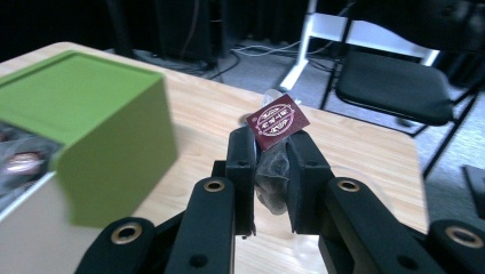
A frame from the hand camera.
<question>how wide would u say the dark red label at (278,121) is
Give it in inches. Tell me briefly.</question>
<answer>About 0.8 inches across.</answer>
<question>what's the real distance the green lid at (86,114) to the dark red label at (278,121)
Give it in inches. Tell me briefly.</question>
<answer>Somewhere around 7.4 inches.</answer>
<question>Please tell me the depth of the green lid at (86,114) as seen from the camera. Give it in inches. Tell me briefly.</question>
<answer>8.3 inches, roughly.</answer>
